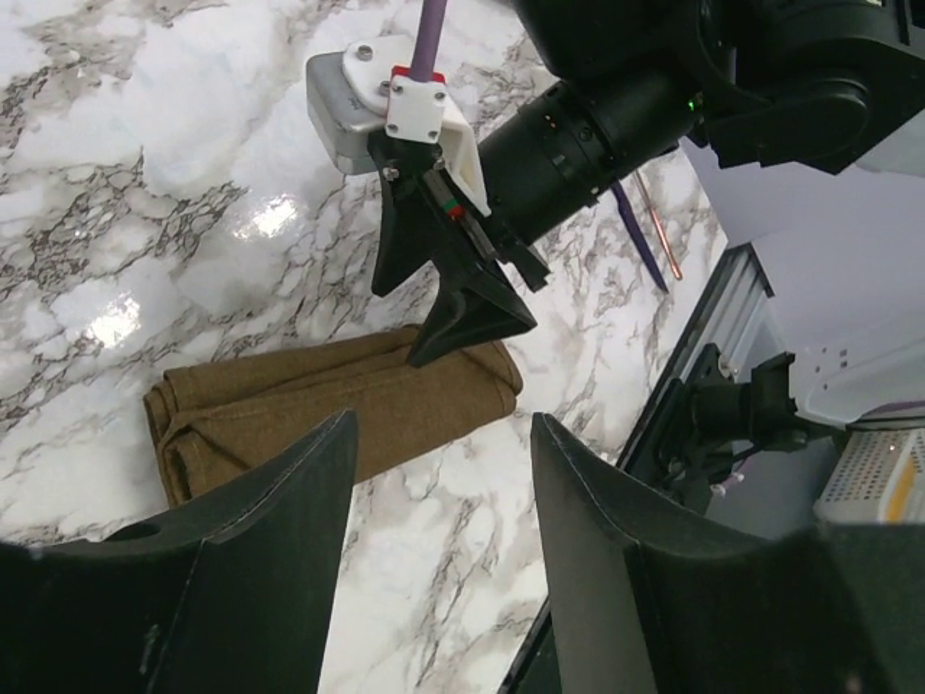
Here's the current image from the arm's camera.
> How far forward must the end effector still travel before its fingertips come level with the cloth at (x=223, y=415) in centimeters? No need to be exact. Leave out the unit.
8
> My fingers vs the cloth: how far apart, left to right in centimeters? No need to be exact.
left 12
